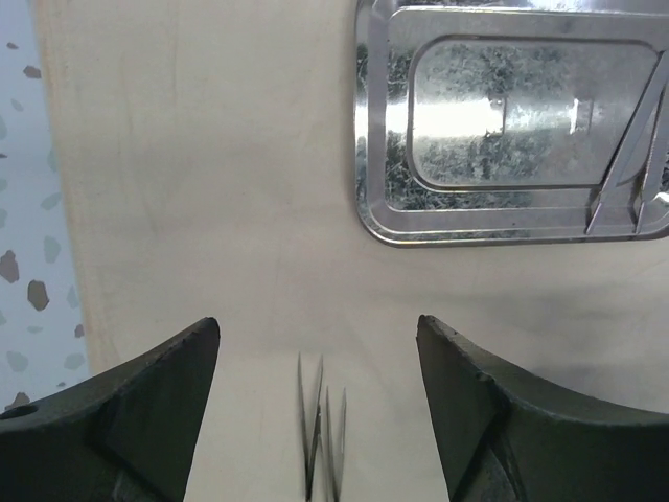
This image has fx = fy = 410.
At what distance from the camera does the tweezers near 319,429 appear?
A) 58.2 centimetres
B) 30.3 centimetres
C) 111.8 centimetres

B) 30.3 centimetres

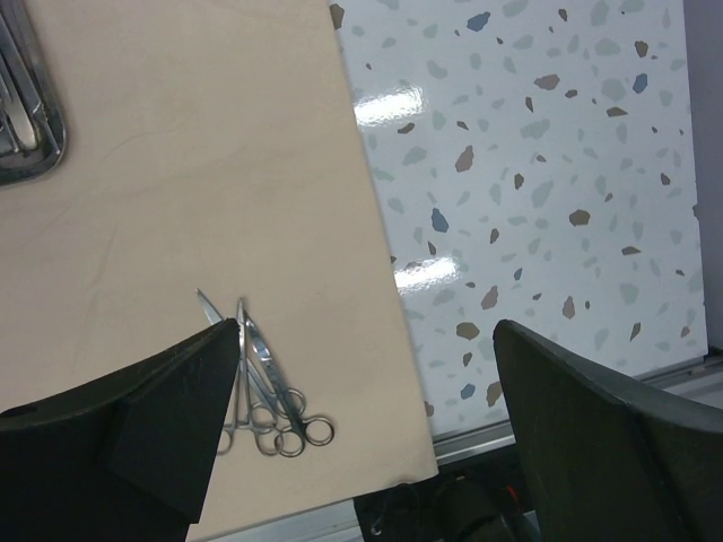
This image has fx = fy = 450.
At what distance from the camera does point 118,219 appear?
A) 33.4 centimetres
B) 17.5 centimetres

A) 33.4 centimetres

